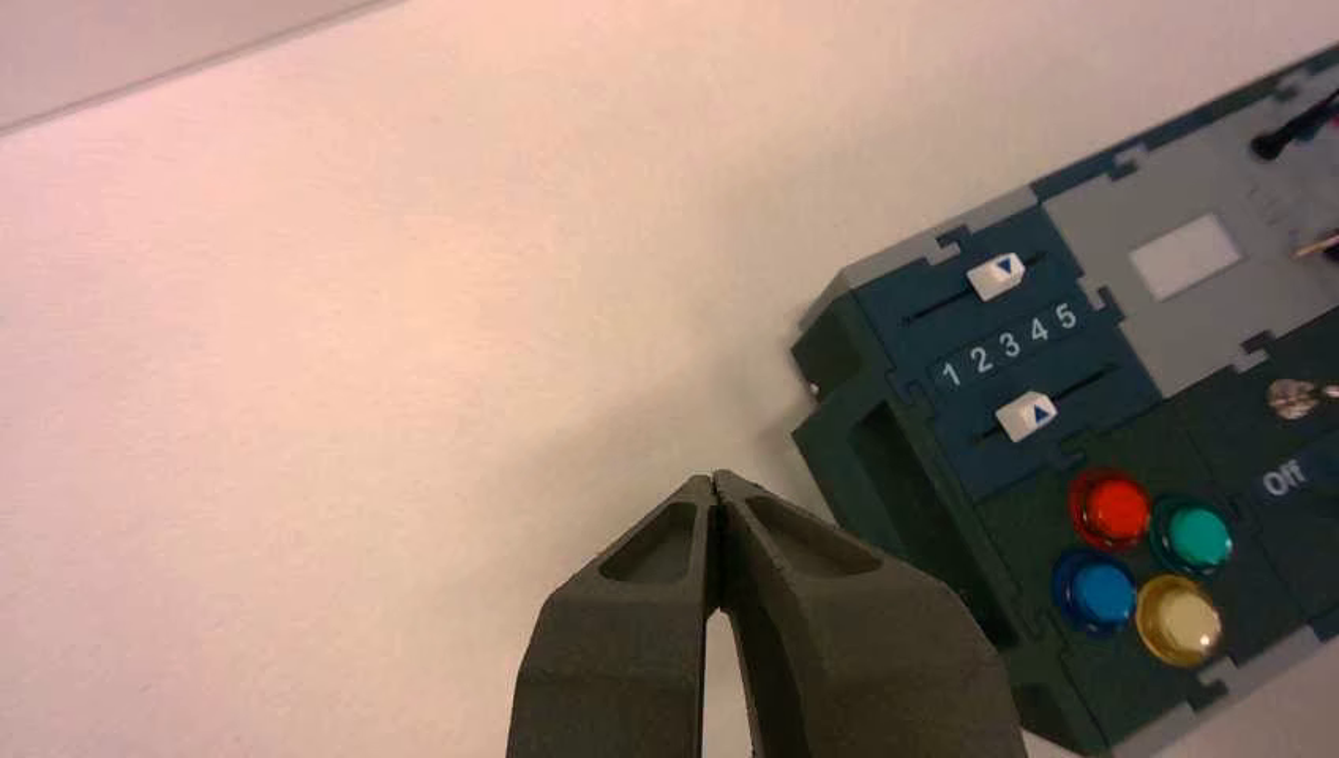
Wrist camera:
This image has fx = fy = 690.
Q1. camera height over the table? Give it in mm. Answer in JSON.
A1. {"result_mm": 350}

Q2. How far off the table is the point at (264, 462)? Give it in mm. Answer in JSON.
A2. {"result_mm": 0}

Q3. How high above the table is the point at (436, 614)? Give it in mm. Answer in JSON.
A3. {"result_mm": 0}

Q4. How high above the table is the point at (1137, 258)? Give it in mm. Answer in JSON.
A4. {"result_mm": 86}

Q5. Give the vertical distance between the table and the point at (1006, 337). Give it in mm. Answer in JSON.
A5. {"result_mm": 87}

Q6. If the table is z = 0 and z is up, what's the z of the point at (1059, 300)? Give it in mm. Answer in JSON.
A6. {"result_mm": 87}

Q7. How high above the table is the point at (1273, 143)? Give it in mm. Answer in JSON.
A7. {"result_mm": 91}

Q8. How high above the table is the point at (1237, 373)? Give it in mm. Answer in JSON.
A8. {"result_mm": 86}

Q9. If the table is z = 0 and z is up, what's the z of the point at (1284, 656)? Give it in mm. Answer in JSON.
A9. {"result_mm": 87}

